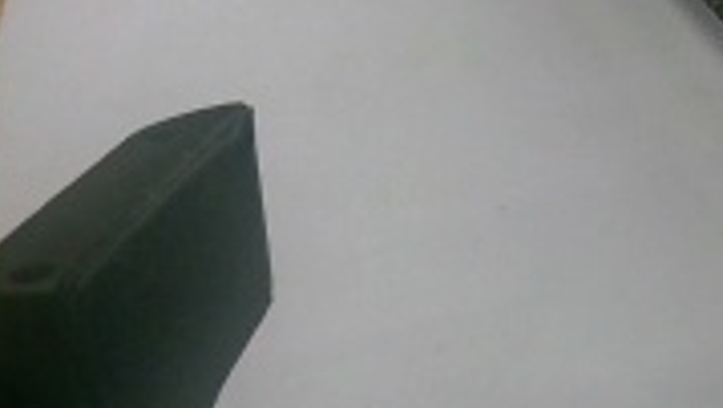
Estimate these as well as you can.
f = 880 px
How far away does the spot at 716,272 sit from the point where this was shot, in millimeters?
187 millimeters.
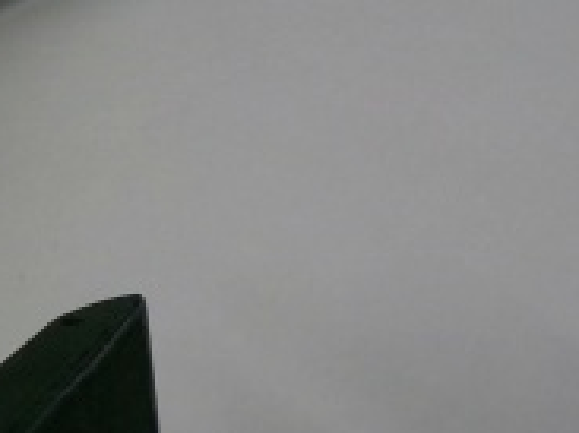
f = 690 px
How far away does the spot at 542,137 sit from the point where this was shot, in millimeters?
221 millimeters.
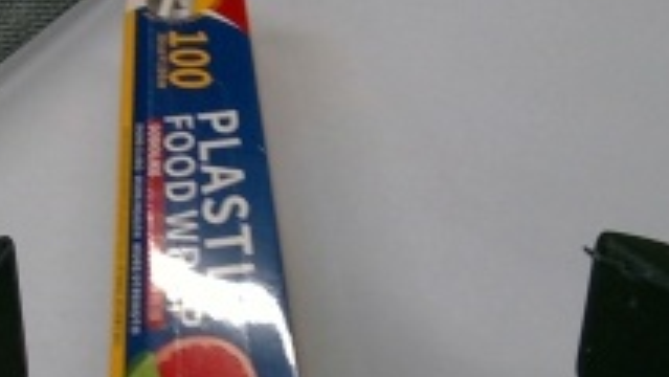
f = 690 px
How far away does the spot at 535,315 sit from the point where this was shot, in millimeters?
251 millimeters.
